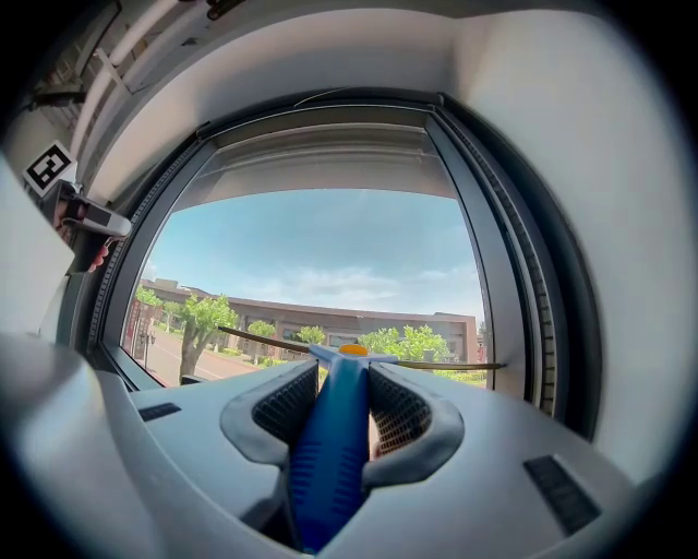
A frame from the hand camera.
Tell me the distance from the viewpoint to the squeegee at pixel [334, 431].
The squeegee at pixel [334, 431] sits 0.064 meters from the camera.

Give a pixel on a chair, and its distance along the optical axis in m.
This photo doesn't show any chair.

